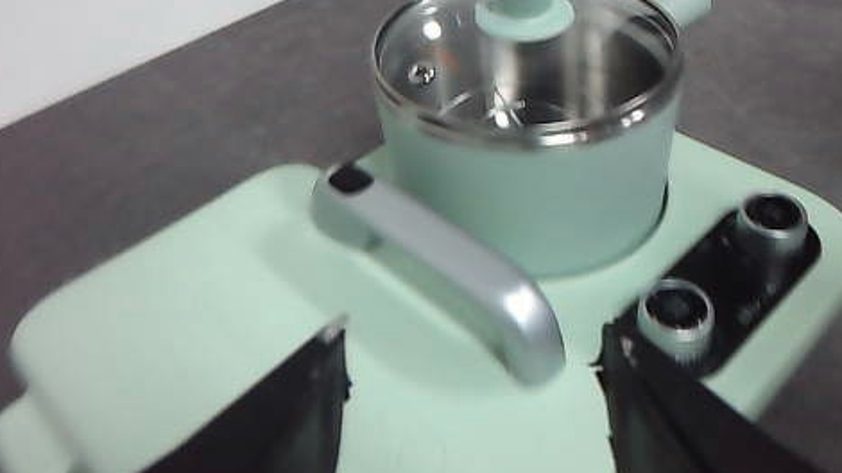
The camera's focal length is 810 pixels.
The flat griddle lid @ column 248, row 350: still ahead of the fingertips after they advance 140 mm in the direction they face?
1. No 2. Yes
2
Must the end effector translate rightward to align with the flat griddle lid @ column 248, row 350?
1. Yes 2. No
2
